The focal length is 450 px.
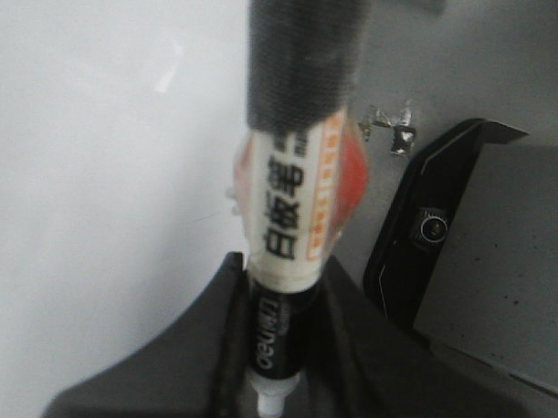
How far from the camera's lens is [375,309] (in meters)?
0.093

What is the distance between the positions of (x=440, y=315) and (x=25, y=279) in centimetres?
67.8

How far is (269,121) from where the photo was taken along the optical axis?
74 millimetres

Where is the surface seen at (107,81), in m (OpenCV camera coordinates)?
(-0.097, -0.072, 0.253)

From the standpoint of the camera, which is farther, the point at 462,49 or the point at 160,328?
the point at 462,49

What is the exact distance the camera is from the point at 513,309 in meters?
0.621

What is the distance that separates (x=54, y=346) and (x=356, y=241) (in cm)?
84.1

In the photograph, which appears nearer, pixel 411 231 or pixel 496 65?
pixel 411 231

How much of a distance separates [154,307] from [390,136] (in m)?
0.851

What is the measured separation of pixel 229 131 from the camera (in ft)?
1.026

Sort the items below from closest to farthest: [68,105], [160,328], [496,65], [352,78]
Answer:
[352,78], [68,105], [160,328], [496,65]

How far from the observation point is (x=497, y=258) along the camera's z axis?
688 millimetres

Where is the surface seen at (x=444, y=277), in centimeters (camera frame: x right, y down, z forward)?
(29.4, 12.2, 80.6)

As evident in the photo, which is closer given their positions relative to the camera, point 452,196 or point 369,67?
point 452,196

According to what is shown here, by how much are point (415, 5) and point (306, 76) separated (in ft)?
3.757

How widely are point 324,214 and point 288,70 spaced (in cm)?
2.9

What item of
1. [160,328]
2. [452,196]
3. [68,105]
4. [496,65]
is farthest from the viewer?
[496,65]

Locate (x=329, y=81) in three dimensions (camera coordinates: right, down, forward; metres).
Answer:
(0.008, -0.020, 0.069)

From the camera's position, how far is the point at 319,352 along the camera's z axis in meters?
0.099

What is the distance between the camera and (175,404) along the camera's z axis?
58 millimetres

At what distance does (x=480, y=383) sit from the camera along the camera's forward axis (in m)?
0.070

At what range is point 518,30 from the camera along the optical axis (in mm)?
1039

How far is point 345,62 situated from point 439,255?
841mm
